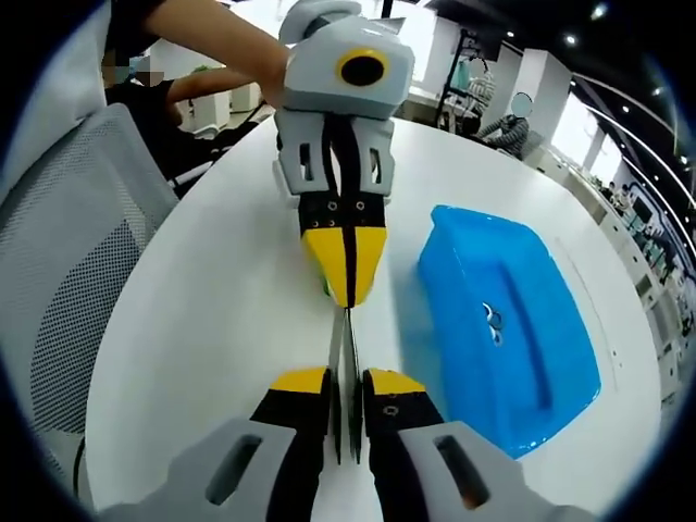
Operator: Any idea how far point (526, 255) is from the tweezers at pixel (349, 360)?
Robot: 18.7 centimeters
Operator: How far does point (526, 255) lie from the point of view of this shot?
Robot: 17.2 centimeters
Operator: What's the camera depth reading for the tweezers at pixel (349, 360)?
Robot: 12.9 centimeters
Operator: Need depth of point (411, 299) from the camera.
Robot: 16.4 centimeters
Operator: Determine whether point (314, 247) is located at a distance greater than 20 centimeters from the camera.
Robot: no
Operator: Point (202, 412) is how far from the camera?
Robot: 9.1 centimeters
